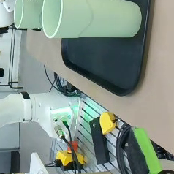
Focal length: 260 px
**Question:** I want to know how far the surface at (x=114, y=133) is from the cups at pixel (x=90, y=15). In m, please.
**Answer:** Approximately 0.47 m

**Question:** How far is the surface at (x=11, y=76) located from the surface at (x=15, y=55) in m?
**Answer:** Approximately 0.37 m

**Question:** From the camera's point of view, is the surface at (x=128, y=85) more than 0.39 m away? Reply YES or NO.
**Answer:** YES

